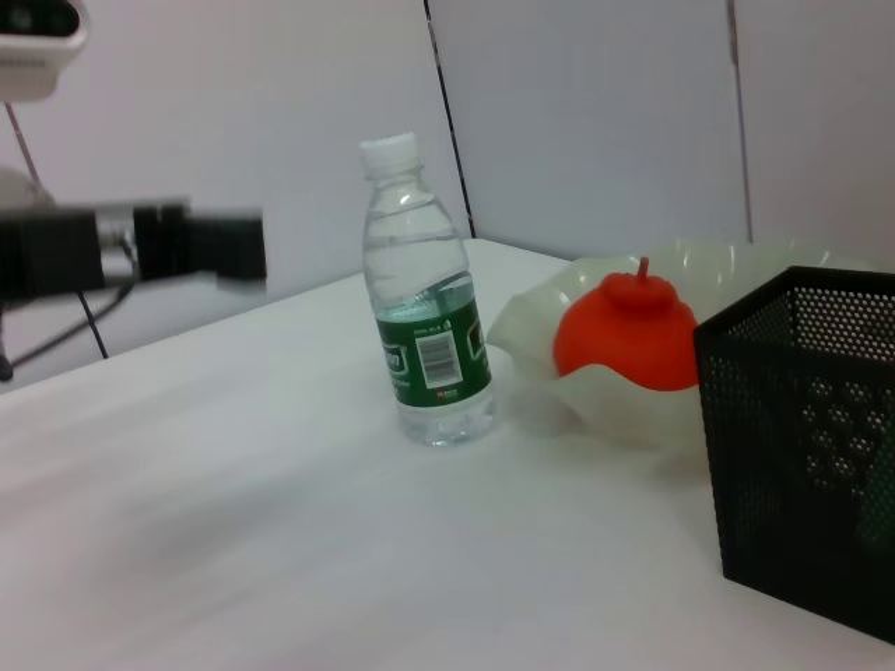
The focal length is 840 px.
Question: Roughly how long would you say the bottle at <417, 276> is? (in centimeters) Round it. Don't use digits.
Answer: Eighteen centimetres.

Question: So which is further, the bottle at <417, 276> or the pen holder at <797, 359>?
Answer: The bottle.

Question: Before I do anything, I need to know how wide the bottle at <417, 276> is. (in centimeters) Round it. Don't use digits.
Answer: Six centimetres.

